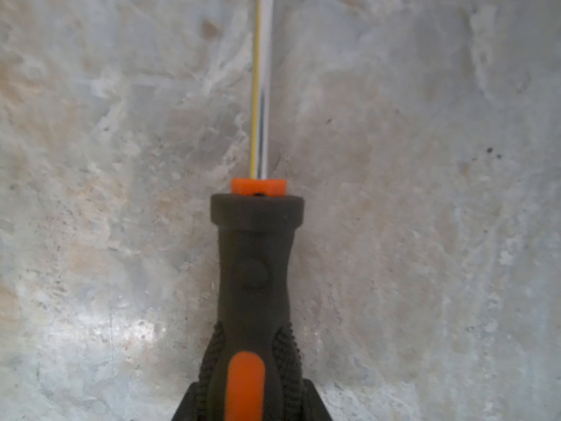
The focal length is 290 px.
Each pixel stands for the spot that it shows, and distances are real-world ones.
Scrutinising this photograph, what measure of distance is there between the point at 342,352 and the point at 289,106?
80 mm

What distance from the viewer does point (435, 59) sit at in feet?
0.295

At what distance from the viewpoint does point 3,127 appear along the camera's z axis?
0.243 ft

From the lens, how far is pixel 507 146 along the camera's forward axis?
98 mm

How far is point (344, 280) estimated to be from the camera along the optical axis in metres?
0.097

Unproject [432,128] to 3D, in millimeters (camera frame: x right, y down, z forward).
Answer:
(46, -23, 93)

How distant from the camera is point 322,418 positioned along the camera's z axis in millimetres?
69

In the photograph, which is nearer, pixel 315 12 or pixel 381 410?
pixel 315 12

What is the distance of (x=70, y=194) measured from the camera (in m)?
0.080

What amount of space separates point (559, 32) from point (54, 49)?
144mm

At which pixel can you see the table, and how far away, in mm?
(34,225), 79 mm

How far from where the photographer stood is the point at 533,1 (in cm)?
9.2

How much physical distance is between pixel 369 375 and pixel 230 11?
120 mm

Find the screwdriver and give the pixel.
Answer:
[255, 269]

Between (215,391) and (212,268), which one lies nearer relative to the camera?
(215,391)

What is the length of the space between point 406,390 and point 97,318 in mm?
114

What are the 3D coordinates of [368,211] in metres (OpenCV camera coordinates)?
(0.028, 0.001, 0.094)

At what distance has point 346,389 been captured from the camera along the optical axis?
10.5 centimetres

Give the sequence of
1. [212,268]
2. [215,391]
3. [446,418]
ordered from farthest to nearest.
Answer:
[446,418] → [212,268] → [215,391]
